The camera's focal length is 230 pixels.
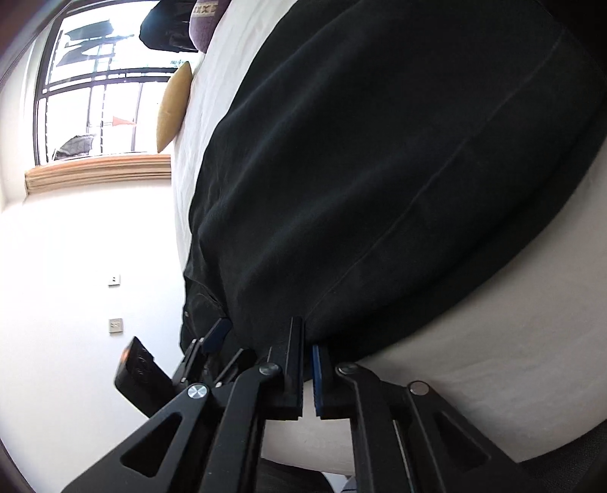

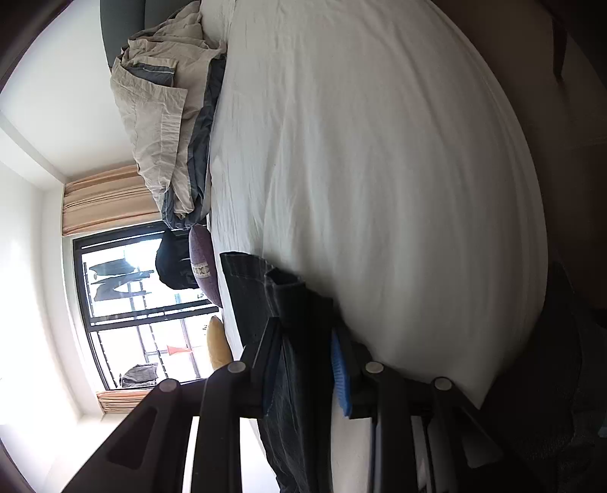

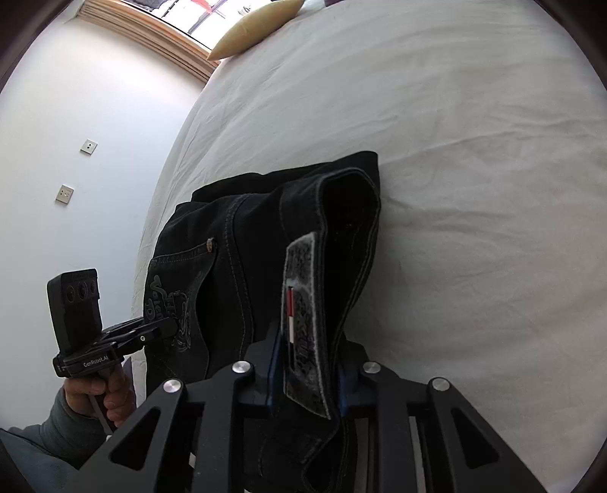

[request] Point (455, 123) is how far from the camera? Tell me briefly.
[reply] Roughly 112 millimetres from the viewpoint.
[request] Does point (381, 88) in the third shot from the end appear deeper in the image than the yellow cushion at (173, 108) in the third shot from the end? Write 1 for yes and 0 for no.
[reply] 0
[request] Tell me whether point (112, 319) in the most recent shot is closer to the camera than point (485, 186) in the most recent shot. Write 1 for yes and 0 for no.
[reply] 0
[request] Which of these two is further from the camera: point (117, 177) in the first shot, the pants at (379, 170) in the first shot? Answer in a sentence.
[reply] The more distant is point (117, 177) in the first shot.
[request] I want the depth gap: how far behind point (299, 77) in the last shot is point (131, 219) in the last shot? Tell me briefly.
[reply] Roughly 798 millimetres farther from the camera.
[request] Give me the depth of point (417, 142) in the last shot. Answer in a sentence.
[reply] The depth is 128 millimetres.
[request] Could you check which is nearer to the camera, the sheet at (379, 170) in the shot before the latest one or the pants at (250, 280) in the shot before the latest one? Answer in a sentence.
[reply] The sheet is the nearer one.
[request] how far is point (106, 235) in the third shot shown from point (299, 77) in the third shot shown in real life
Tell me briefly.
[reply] Best guess: 1199 millimetres.
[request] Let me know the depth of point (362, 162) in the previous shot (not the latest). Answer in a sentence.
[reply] That's 107 millimetres.
